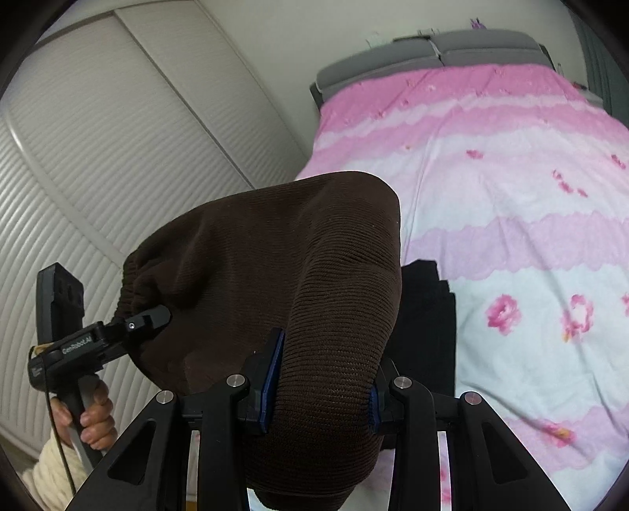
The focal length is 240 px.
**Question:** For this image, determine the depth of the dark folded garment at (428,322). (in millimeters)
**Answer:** 325 millimeters

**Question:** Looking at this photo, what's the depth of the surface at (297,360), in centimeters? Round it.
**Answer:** 9 centimeters

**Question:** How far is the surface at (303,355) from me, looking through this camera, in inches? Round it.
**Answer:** 3 inches

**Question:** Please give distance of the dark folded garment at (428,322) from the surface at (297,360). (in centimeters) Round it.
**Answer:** 29 centimeters

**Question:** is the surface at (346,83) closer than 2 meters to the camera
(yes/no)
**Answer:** yes

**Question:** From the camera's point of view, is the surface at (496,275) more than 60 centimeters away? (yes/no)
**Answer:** no

